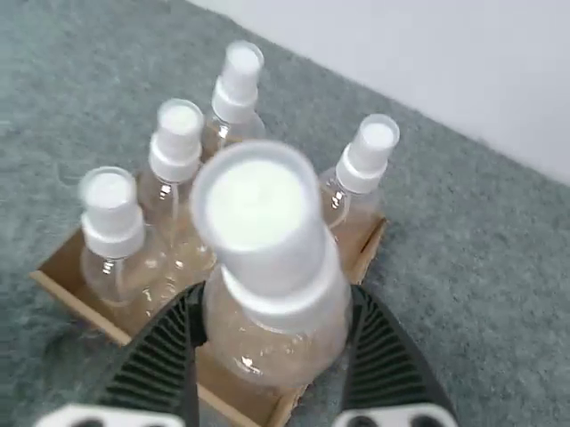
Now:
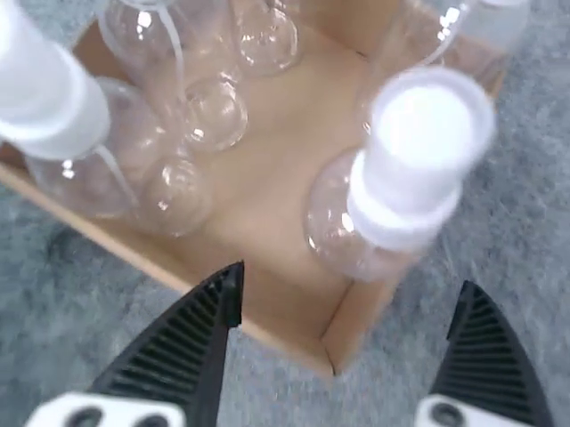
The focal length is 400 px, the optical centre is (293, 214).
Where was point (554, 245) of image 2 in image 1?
[438, 355]
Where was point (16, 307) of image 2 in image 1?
[10, 396]
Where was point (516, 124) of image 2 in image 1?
[405, 266]
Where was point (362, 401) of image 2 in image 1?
out of view
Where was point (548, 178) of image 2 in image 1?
[430, 305]
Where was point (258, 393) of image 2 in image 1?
out of view
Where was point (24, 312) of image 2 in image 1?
[16, 401]
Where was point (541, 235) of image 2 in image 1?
[427, 347]
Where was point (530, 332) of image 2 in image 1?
hidden
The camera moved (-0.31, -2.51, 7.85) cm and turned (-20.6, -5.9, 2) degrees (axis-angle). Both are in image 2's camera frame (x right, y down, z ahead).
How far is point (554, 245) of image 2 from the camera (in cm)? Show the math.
Match in image 1: (438, 355)
Lens distortion: small
With the camera's turn undone = (438, 355) rotated by (20.6, 5.9, -2) degrees = (479, 203)
Shift in x = 479 - 554 = -75 px
Pixels from centre = 479 - 293 = 186 px
Depth = (focal length * move right - pixels from centre * move ahead) / shift = (400 * (-0.31) - 186 * 7.85) / (-75) = (-124 - 1460.1) / (-75) = -1584.1 / (-75) = 21.1 cm
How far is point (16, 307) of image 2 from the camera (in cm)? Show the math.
Match in image 1: (10, 396)
Lens distortion: small
With the camera's turn undone = (10, 396) rotated by (20.6, 5.9, -2) degrees = (92, 243)
Shift in x = 92 - 16 = 76 px
Pixels from centre = 92 - 293 = -201 px
Depth = (focal length * move right - pixels from centre * move ahead) / shift = (400 * (-0.31) - (-201) * 7.85) / 76 = (-124 - (-1577.85)) / 76 = 1453.85 / 76 = 19.1 cm
